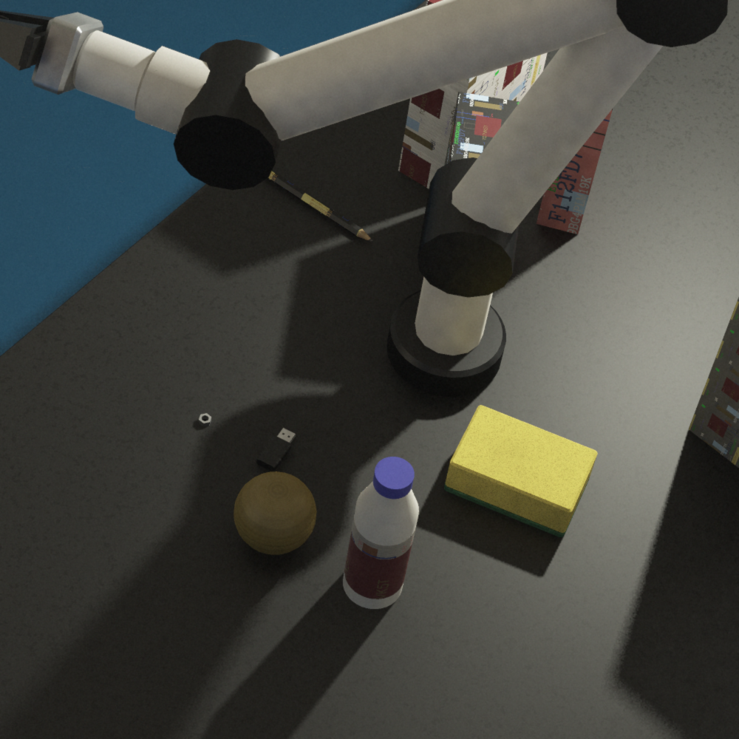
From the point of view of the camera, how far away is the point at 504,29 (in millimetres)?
1455

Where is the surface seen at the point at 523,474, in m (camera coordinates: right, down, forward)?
(0.128, 0.087, 1.679)

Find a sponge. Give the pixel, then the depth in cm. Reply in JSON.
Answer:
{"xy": [520, 471], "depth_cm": 168.2}

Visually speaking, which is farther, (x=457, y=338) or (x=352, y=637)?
(x=457, y=338)

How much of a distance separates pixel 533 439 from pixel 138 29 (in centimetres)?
149.6

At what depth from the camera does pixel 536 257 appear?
1.887 metres

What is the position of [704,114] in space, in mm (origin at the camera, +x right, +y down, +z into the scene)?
(336, -255, 2032)

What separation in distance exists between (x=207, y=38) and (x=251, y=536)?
5.027ft

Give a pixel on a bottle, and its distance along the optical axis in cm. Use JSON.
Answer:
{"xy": [381, 536], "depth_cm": 154.9}

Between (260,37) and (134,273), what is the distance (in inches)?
49.88

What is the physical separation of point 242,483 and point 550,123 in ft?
1.326

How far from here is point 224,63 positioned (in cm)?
154.2

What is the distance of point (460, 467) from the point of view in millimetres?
1679

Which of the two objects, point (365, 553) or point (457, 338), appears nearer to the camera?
point (365, 553)

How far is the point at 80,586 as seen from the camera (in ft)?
5.296

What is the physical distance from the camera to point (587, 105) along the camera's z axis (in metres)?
1.512

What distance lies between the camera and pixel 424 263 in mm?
1653

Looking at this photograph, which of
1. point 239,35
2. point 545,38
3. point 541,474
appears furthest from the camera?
point 239,35

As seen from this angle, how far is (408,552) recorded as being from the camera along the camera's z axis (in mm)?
1587
